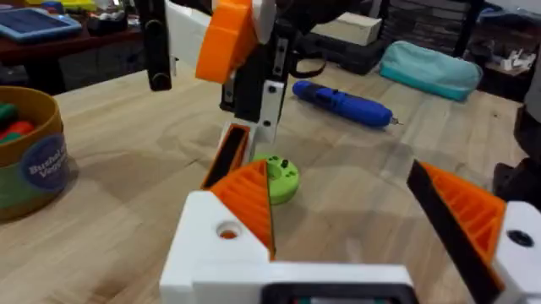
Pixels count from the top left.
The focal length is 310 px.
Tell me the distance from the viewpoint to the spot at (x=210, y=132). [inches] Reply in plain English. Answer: The range from the camera to the spot at (x=210, y=132) is 20.3 inches.
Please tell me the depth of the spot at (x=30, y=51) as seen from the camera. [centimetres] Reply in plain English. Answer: From the lens, the spot at (x=30, y=51) is about 81.0 centimetres away.
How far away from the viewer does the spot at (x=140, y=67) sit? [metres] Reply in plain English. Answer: The camera sees the spot at (x=140, y=67) at a depth of 2.497 metres.
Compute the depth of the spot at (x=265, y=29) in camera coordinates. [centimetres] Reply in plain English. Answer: The depth of the spot at (x=265, y=29) is 22.7 centimetres.
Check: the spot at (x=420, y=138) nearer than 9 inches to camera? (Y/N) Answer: N
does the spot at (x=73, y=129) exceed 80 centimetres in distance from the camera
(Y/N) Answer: N
